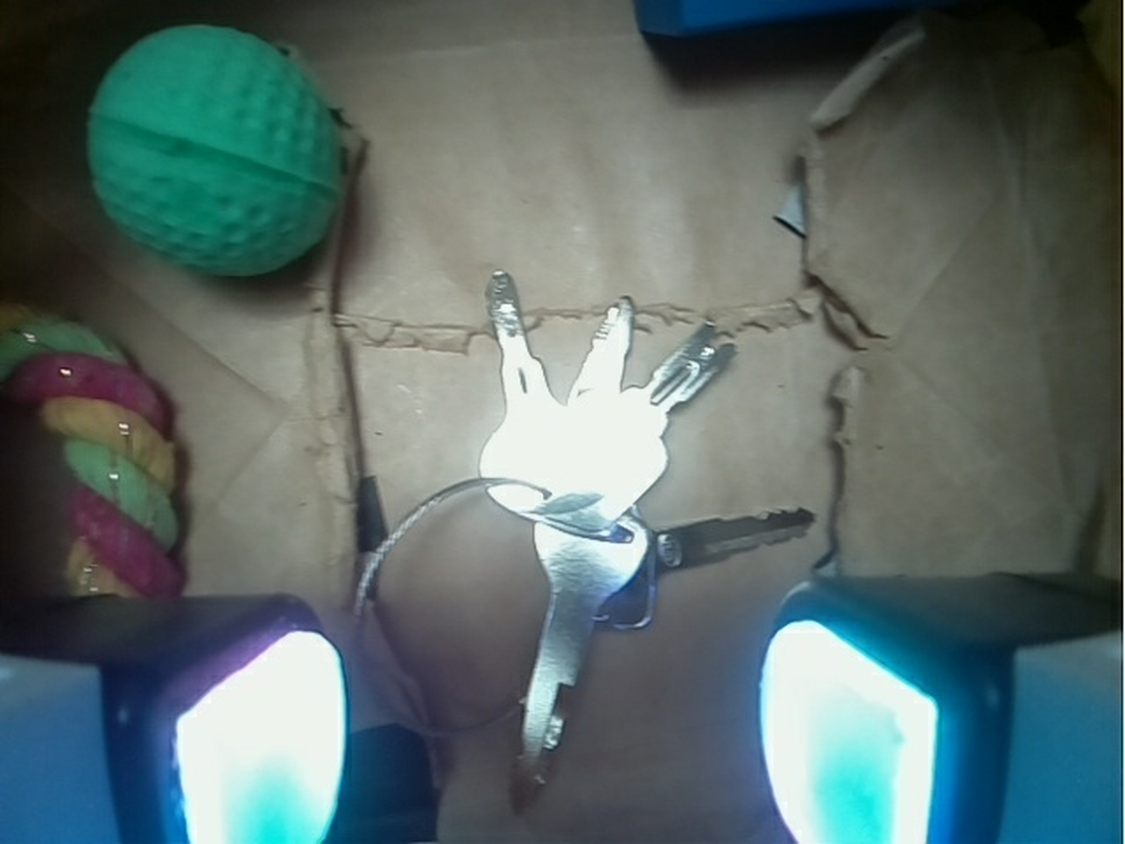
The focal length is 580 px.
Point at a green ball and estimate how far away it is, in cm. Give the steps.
Position in the image: (213, 150)
Opposite edges: (88, 151), (340, 151)
Size in pixels = 340 - 88 = 252 px
Physical size ~ 3.8 cm
Distance = focal length * physical size / size in pixels = 580 * 3.8 / 252 = 8.7 cm
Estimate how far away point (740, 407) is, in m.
0.122
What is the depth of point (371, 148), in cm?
11.9
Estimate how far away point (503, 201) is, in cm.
12.0
